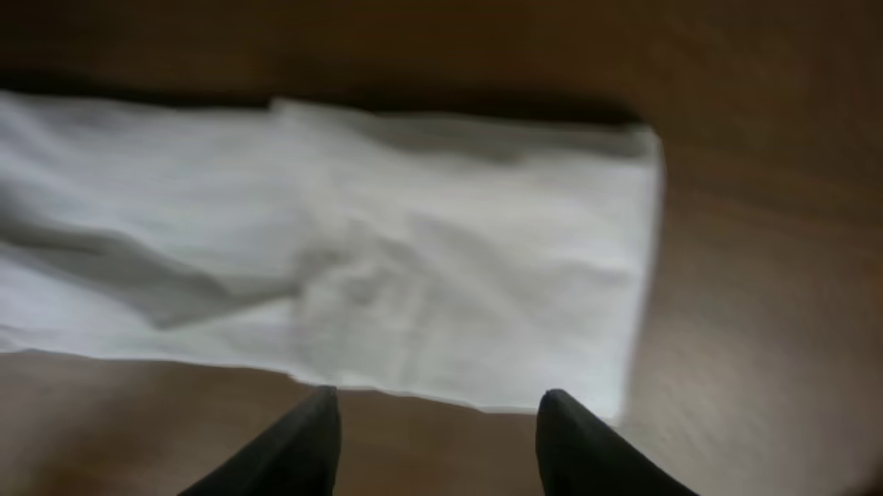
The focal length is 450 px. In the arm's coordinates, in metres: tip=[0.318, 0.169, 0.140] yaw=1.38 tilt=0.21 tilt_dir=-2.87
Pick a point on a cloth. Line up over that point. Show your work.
Cloth: pixel (406, 255)
Spot straight below the gripper: (464, 251)
Gap right in the image ≈ -0.031 m
Gap up in the image ≈ -0.006 m
Image right, in the arm's axes = (cos(yaw), sin(yaw)) = (cos(1.38), sin(1.38)) = (0.190, 0.982)
Image up, in the arm's axes = (-sin(yaw), cos(yaw)) = (-0.982, 0.190)
Move = gap right × image right + gap up × image up = -0.031 × (0.190, 0.982) + (-0.006) × (-0.982, 0.190) = (0.000, -0.032) m
New position = tip + move = (0.318, 0.169) + (0.000, -0.032) = (0.318, 0.137) m
Length of the move = √(0.000² + (-0.032)²) = 0.032 m
Lined up before moving (within 0.02 m)? 0.032 ≥ 0.02, so no
